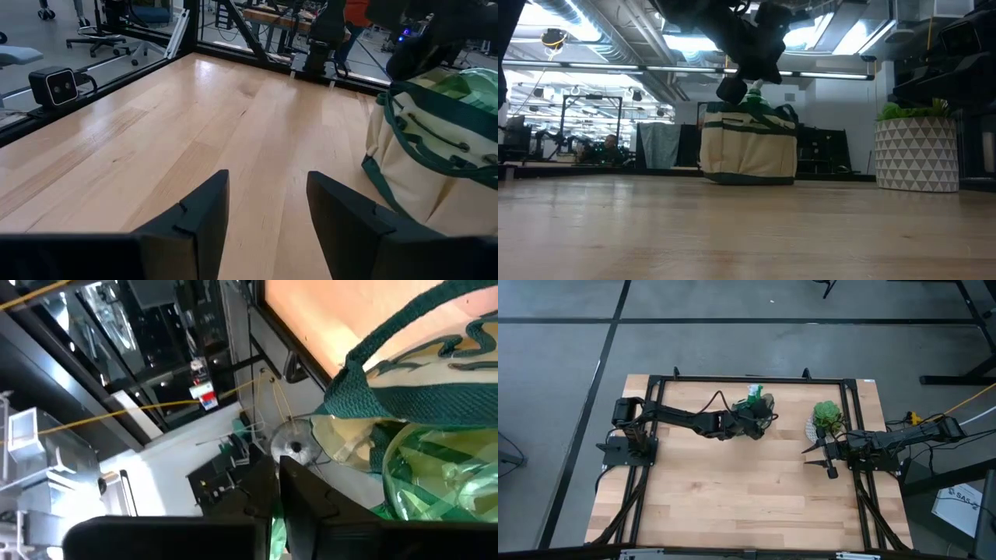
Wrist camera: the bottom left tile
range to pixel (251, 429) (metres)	4.85
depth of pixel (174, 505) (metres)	4.37
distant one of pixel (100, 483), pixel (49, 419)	pixel (100, 483)
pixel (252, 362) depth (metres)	3.02
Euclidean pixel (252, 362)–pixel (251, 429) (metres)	2.03
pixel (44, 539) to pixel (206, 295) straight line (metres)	2.92
